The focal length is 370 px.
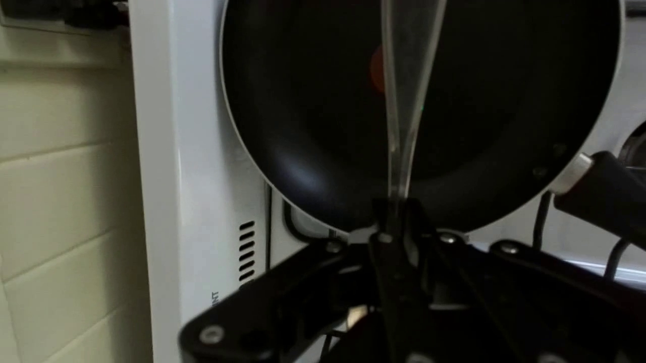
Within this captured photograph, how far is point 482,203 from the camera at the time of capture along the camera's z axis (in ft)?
0.889

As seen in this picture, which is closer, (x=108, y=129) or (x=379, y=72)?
(x=379, y=72)

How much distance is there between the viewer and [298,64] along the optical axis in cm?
30.5

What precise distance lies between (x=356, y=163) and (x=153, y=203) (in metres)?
0.163

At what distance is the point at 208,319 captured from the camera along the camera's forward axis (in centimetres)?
8.8

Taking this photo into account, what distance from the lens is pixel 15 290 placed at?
26.6 centimetres

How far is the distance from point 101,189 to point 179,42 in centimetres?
15.7

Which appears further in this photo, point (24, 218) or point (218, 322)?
point (24, 218)

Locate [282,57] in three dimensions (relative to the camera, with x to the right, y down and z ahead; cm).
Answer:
(-3.5, -10.2, 30.3)

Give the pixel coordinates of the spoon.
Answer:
(408, 75)

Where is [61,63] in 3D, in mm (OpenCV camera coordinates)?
(-190, -86, 266)

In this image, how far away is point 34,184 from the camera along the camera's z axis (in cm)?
26.9

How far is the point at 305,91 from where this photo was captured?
31.0 cm

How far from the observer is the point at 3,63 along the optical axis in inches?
9.19

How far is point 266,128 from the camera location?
307 millimetres

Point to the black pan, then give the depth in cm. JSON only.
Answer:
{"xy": [303, 101], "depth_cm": 31.3}

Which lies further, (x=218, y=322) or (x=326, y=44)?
(x=326, y=44)

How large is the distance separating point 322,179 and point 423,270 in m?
0.187

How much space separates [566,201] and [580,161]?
0.028 m
